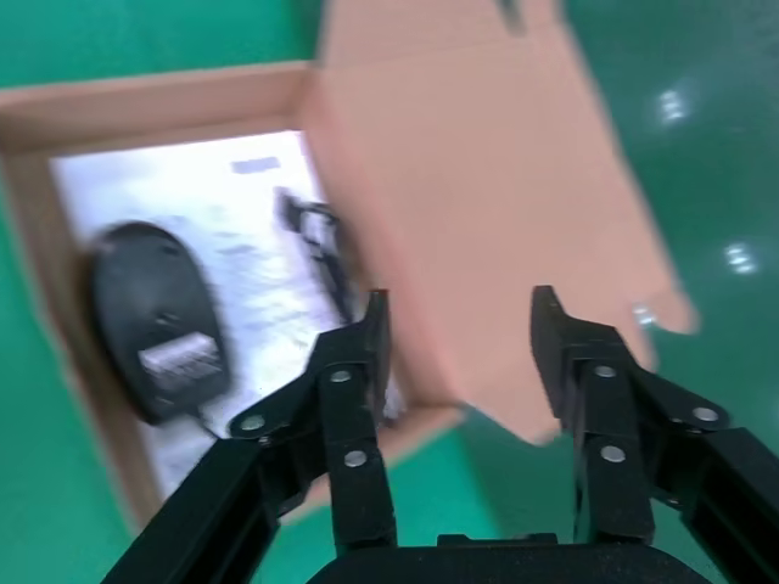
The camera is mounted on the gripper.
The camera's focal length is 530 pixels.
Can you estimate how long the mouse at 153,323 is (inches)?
A ruler laid along the mouse at 153,323 would read about 4.2 in.
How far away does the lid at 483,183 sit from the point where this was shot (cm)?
The lid at 483,183 has a depth from the camera of 36.8 cm.
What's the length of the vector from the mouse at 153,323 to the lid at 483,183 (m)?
As the crow flies, the mouse at 153,323 to the lid at 483,183 is 0.223 m.
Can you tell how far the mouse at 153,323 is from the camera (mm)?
The distance between the lens and the mouse at 153,323 is 273 mm.
